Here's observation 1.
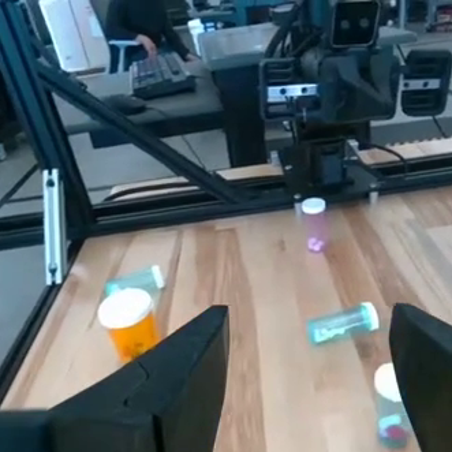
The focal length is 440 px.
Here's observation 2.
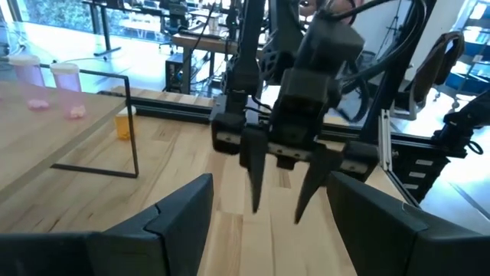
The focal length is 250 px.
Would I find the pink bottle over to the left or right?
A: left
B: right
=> A
